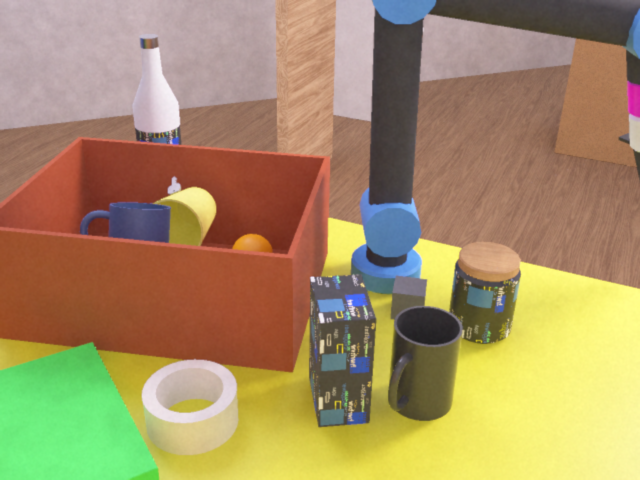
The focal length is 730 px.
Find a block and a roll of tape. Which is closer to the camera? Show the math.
Block: pixel (407, 294), depth: about 101.1 cm
Roll of tape: pixel (195, 425), depth: about 79.1 cm
Compare the depths: 79.1 < 101.1
Closer: roll of tape
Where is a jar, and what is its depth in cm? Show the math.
Position in the image: (485, 291)
Endpoints: (478, 342), (491, 242)
Apparent size = sqrt((491 - 478)^2 + (342 - 242)^2) = 101 px
Actual size: about 13.5 cm
Distance from the camera = focal length * actual size / apparent size = 730 * 13.5 / 101 = 97.6 cm
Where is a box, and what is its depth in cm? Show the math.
Position in the image: (341, 349)
Endpoints: (343, 275), (343, 424)
Apparent size = 424 - 275 = 149 px
Actual size: about 17.2 cm
Distance from the camera = focal length * actual size / apparent size = 730 * 17.2 / 149 = 84.3 cm
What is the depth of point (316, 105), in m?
2.970
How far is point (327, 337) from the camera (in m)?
0.786
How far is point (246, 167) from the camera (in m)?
1.129
